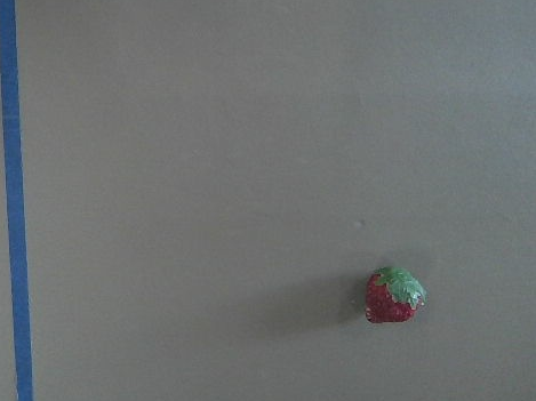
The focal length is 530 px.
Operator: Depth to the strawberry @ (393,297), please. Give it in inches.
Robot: Estimated at 11.9 in.
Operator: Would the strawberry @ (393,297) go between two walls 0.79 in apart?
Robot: No
